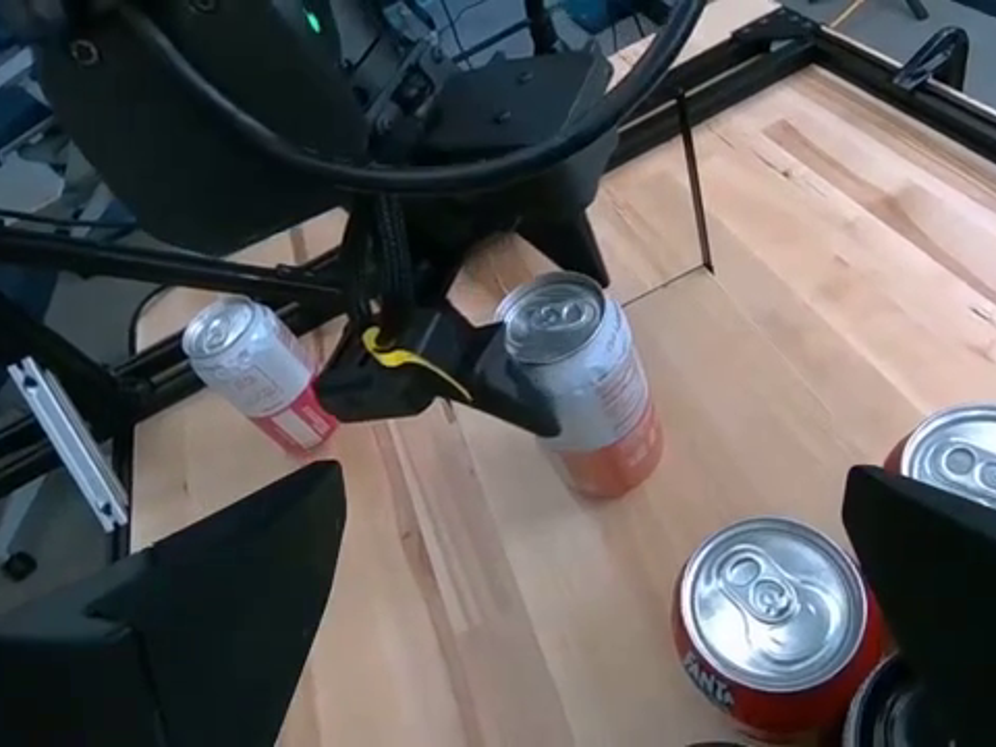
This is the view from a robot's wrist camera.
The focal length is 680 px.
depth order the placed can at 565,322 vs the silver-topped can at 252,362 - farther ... silver-topped can
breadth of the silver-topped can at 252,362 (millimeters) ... 63
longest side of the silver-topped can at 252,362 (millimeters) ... 126
